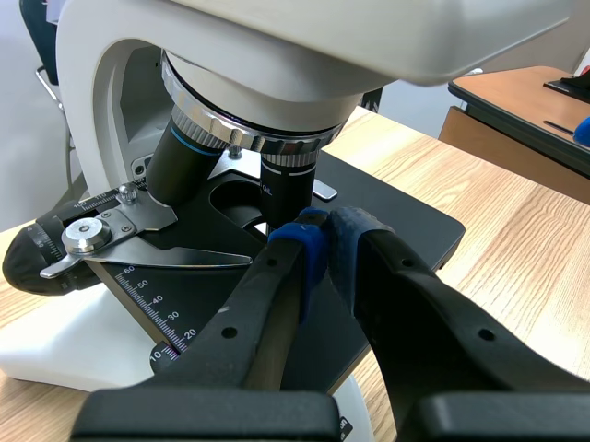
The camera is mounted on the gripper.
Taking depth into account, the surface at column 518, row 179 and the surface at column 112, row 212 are 0.606m apart.
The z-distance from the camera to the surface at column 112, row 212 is 0.160m.
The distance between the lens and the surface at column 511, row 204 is 0.521m.
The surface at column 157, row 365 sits 0.115m from the camera.
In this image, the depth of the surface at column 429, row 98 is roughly 1.790m.
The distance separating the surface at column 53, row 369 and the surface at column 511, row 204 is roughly 0.566m.
